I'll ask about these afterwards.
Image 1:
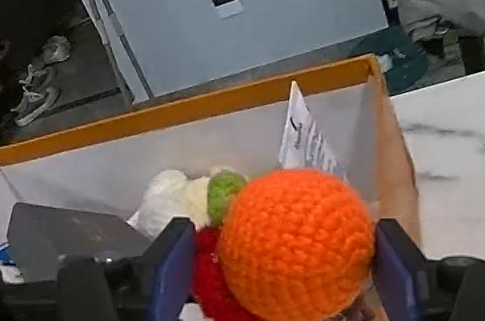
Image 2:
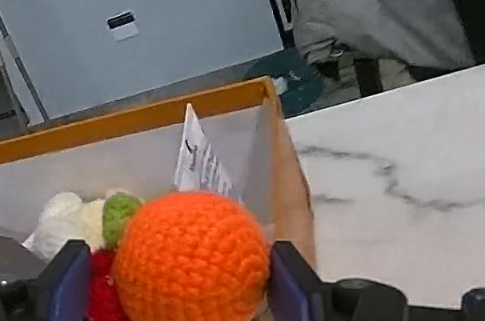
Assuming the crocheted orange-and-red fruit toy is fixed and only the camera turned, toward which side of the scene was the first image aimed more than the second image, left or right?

left

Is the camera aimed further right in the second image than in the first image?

yes

